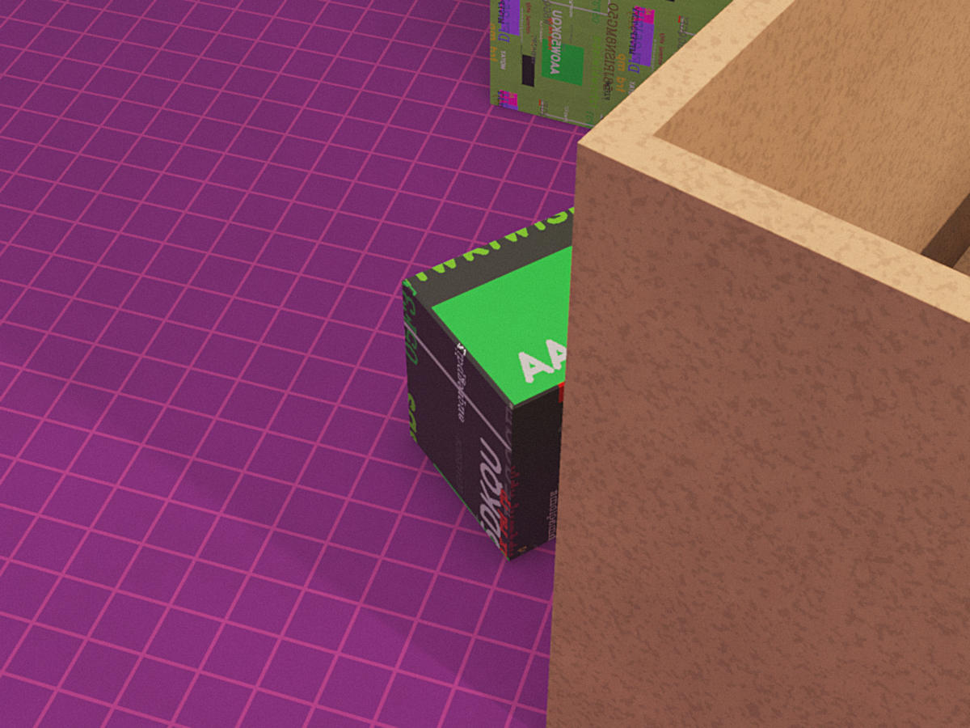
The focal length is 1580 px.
| camera depth of the spot at pixel (496,544) | 50.1 centimetres |
| estimated depth of the spot at pixel (182,670) | 47.1 centimetres |
| the spot at pixel (477,243) distance to camera | 59.9 centimetres |
| the spot at pixel (588,481) camera range | 36.1 centimetres |
| nearer item, the spot at pixel (516,300) vs the spot at pixel (154,323) | the spot at pixel (516,300) |
| the spot at pixel (249,404) depth from viewpoint | 54.3 centimetres |
| the spot at pixel (588,481) ↔ the spot at pixel (477,243) distance | 25.0 centimetres |
